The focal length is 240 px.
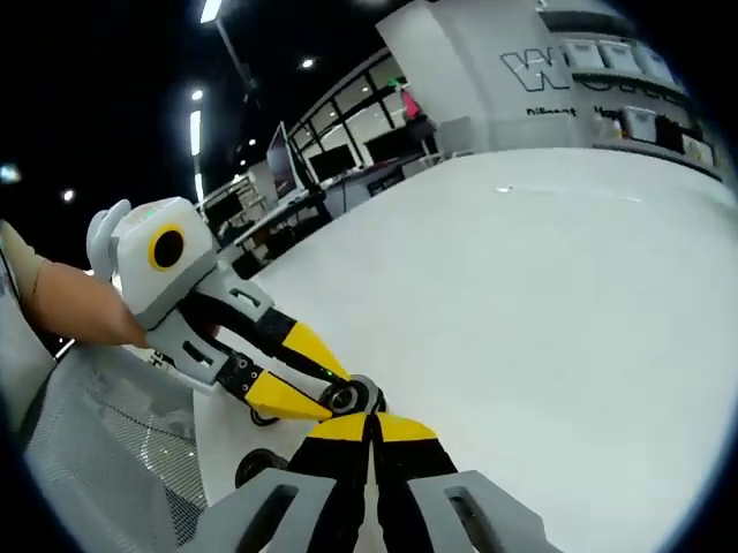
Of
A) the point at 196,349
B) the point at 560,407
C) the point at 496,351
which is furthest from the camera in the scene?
the point at 496,351

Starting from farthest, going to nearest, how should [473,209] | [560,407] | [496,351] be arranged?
1. [473,209]
2. [496,351]
3. [560,407]

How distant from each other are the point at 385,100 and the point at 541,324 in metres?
3.481

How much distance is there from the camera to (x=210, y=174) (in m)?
3.196

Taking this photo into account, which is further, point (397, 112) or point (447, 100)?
point (397, 112)

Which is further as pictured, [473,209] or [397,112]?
[397,112]

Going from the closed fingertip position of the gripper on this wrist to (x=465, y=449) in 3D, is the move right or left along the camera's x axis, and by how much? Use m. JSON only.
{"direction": "right", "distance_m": 0.044}

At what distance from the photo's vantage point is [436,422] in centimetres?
12.1

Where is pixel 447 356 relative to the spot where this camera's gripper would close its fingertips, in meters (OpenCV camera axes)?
(0.048, -0.017, 0.031)

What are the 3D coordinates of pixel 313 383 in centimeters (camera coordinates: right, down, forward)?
(-4.9, 7.6, 18.8)

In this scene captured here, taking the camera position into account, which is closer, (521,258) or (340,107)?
(521,258)

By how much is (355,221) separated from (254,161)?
4.424 m

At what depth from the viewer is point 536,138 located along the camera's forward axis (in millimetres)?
714

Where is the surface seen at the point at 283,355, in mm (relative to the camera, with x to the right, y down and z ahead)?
(-57, 41, 146)

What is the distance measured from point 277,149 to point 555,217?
2.524 feet

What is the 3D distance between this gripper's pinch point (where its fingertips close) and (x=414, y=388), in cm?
3.2

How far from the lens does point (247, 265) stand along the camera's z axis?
306.2 centimetres

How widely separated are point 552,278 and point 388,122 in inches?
135.40

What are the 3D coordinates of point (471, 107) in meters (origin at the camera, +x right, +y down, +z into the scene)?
(0.864, -1.606, 1.548)

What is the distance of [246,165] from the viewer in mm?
3672

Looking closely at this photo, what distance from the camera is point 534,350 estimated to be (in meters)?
0.127

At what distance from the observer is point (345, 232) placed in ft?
1.768

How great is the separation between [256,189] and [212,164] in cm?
106.9

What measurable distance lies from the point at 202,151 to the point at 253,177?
1.406 meters

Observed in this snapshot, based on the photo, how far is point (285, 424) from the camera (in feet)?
0.526

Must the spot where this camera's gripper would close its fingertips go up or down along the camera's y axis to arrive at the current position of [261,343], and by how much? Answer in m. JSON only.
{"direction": "up", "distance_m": 0.027}

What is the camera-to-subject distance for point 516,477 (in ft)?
0.243
